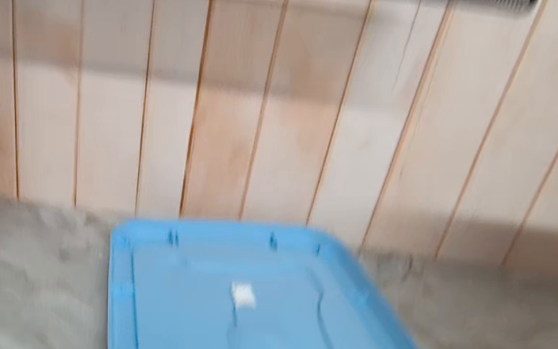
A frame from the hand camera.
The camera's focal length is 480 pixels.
[INFO] farthest of the surface at [318, 194] and the surface at [88, 95]: the surface at [318, 194]
[INFO] distance from the surface at [254, 86] to the surface at [318, 194]: 133 millimetres
[INFO] the surface at [286, 281] depth value: 481 millimetres
[INFO] depth to the surface at [215, 177]: 525 millimetres
[INFO] Distance (the surface at [215, 177], the surface at [88, 95]): 157 millimetres
[INFO] the surface at [139, 163] / the surface at [286, 281] distance: 188 millimetres
[INFO] depth to the surface at [254, 86]: 495 millimetres
